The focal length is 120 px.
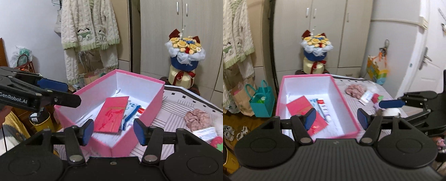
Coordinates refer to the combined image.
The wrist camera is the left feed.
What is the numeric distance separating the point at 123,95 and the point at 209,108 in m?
0.40

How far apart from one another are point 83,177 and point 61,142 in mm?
49

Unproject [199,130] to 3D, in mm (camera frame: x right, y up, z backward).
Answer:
(265, -121, -301)

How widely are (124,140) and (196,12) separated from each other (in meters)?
0.99

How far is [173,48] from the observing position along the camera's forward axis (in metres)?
0.66

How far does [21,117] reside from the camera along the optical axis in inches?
39.96

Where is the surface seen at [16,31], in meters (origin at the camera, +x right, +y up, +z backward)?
(-1.042, 0.658, -0.988)

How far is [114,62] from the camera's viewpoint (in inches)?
53.52

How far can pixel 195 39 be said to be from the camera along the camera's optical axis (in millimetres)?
647

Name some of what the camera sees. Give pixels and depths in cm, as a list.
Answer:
- flower bouquet [185, 50]: 62.3 cm
- pink box [147, 116]: 31.5 cm
- red envelope [111, 117]: 38.6 cm
- pink scrunchie [198, 118]: 33.2 cm
- hanging fluffy cardigan [89, 21]: 94.5 cm
- small flat packet [206, 134]: 28.3 cm

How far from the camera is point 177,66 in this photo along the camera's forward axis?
715mm

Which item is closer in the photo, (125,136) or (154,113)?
(125,136)

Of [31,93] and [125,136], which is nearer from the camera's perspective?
[31,93]

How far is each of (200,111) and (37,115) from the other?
3.858 feet

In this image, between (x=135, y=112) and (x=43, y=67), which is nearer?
(x=135, y=112)

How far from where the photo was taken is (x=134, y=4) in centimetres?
106.5

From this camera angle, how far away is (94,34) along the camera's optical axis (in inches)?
40.00

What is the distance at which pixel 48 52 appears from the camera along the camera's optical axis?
1.38m
